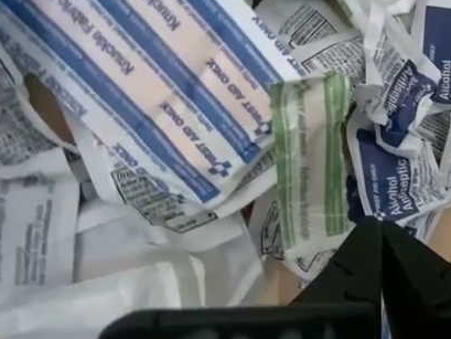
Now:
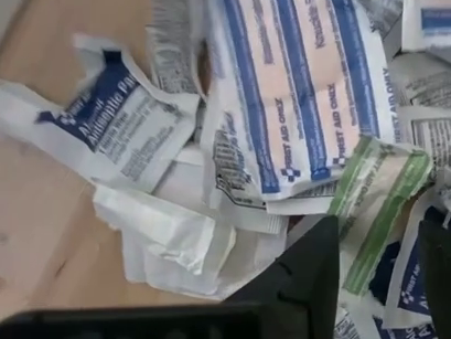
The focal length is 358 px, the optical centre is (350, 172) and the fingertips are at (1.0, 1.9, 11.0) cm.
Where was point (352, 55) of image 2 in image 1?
[214, 21]
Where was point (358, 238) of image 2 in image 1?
[318, 185]
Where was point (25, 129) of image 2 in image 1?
out of view
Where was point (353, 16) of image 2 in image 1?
out of view
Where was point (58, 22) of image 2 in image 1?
out of view
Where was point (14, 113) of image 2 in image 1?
out of view
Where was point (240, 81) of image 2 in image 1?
[109, 106]
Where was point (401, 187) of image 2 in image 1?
[334, 113]
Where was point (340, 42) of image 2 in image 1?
[193, 13]
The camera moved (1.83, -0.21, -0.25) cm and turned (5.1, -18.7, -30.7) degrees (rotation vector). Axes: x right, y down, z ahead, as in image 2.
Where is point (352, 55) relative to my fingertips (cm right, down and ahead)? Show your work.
Same point in image 1: (214, 21)
Lens distortion: small
With the camera's turn undone = (214, 21) rotated by (-5.1, 18.7, 30.7) degrees = (414, 45)
Parallax in x = 414 - 352 = 62 px
Pixels from centre = 414 - 350 = 64 px
Depth = (focal length * move right - pixels from centre * move ahead) / parallax = (358 * 1.83 - 64 * (-0.25)) / 62 = (655.14 - (-16)) / 62 = 671.14 / 62 = 10.8 cm
Right of the camera = (x - centre x) * depth / focal length = (352 - 350) * 10.8 / 358 = 0.1 cm
Down from the camera = (y - centre y) * depth / focal length = (55 - 172) * 10.8 / 358 = -3.5 cm
Offset = (right, down, depth) - fingertips = (0.1, -3.5, 10.8) - (1.0, 1.9, 11.0) = (-0.9, -5.4, -0.2) cm
If I closed now, would that point be between the fingertips? no
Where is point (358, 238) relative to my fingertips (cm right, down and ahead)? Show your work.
Same point in image 1: (318, 185)
Lens distortion: small
With the camera's turn undone = (318, 185) rotated by (-5.1, 18.7, 30.7) degrees = (420, 229)
Parallax in x = 420 - 358 = 62 px
Pixels from centre = 420 - 350 = 70 px
Depth = (focal length * move right - pixels from centre * move ahead) / parallax = (358 * 1.83 - 70 * (-0.25)) / 62 = (655.14 - (-17.5)) / 62 = 672.64 / 62 = 10.8 cm
Right of the camera = (x - centre x) * depth / focal length = (358 - 350) * 10.8 / 358 = 0.2 cm
Down from the camera = (y - centre y) * depth / focal length = (238 - 172) * 10.8 / 358 = 2.0 cm
Offset = (right, down, depth) - fingertips = (0.2, 2.0, 10.8) - (1.0, 1.9, 11.0) = (-0.8, 0.1, -0.2) cm
If I closed now, would that point be between the fingertips? yes
